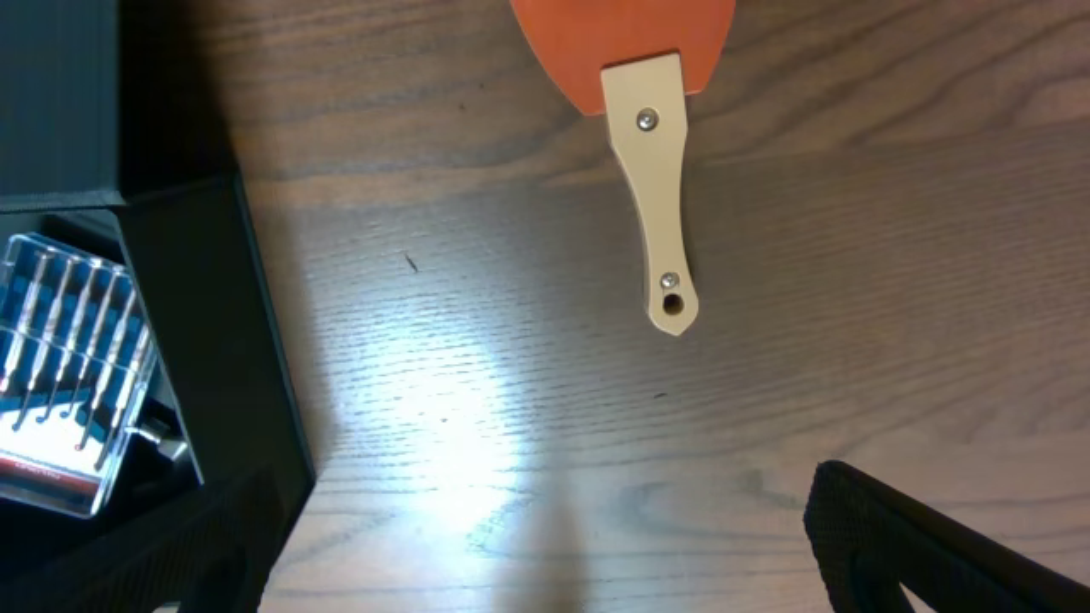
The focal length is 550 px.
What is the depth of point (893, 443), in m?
0.320
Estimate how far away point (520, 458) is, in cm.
31.8
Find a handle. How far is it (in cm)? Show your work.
Pixel: (641, 84)
Edges: (639, 61), (678, 334)
Size in pixels = √((678 − 639)² + (334 − 61)²) = 276 px
True size ≈ 12.7 cm
Distance from the camera = focal length × true size ÷ size in pixels = 550 × 12.7 ÷ 276 = 25.3 cm
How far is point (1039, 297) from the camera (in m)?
0.289
